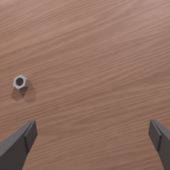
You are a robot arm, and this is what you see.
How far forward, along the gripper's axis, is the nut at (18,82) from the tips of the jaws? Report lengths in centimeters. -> ~9.5 centimeters
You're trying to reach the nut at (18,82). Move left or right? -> Left
